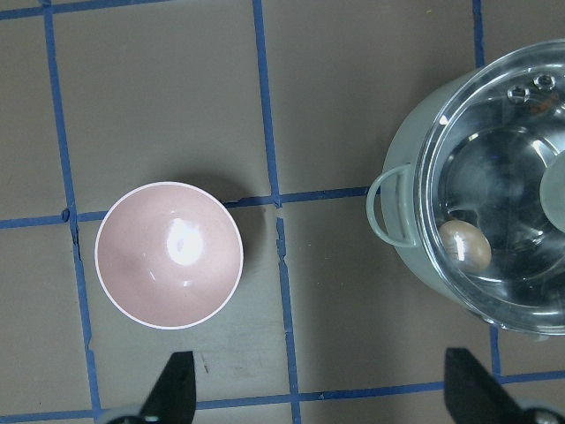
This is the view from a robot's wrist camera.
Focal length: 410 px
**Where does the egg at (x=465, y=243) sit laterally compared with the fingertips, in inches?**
I'd say 6.2 inches to the right.

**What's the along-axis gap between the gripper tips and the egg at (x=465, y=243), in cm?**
About 23.2 centimetres, forward only.

